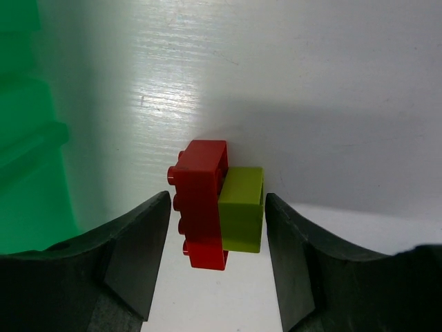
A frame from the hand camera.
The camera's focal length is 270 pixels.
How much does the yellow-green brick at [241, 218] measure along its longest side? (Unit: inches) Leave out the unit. 1.7
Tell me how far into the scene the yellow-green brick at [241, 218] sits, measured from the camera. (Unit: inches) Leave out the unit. 4.9
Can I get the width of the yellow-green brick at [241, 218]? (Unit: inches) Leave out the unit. 0.8
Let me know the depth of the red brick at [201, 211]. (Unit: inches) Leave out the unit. 4.9
